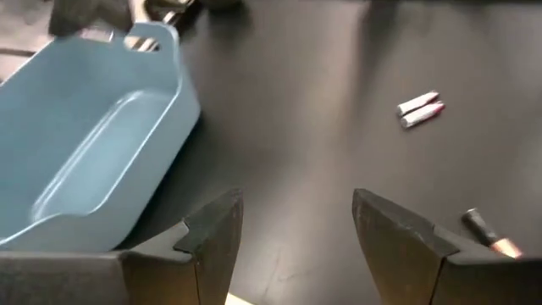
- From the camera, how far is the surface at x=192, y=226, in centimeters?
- 7.2 centimeters
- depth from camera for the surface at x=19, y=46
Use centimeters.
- 59.2 centimeters
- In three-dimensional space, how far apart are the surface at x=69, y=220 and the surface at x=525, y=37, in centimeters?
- 60.6 centimeters
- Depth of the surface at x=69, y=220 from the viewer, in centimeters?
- 23.3 centimeters
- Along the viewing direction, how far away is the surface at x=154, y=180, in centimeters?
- 32.3 centimeters
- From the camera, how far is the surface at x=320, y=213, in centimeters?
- 30.3 centimeters
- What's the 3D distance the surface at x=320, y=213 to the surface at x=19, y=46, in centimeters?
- 73.6 centimeters
